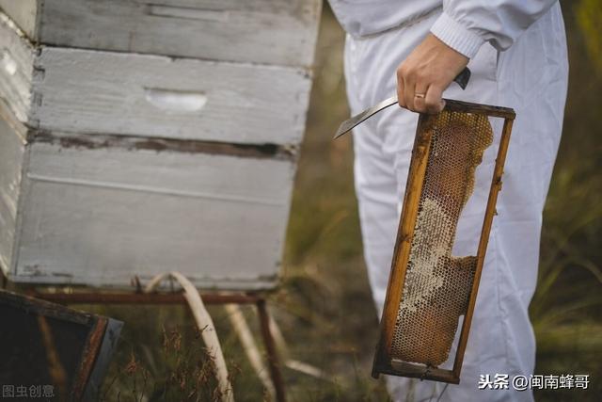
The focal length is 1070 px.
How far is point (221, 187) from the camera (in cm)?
219.9
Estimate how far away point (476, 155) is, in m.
1.73
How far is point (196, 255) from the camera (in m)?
2.23
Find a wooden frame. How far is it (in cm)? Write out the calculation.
Pixel: (406, 241)
Edges: (403, 374), (468, 103)
Span in the image = √((468 − 403)² + (374 − 103)²) = 279 px
Physical span ≈ 44.5 cm
Distance = focal length × physical span / span in the image = 1070 × 44.5 / 279 = 170.7 cm
